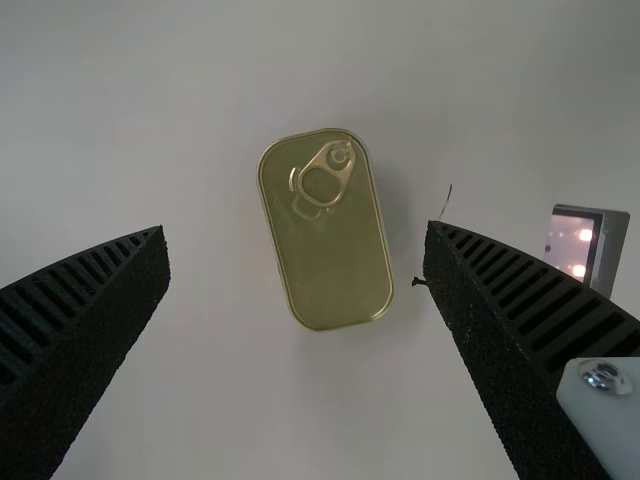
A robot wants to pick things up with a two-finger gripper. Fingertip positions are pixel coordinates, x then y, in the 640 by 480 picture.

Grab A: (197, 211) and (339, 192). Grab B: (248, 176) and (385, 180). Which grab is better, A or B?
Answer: B

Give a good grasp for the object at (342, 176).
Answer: [[258, 242], [392, 212]]

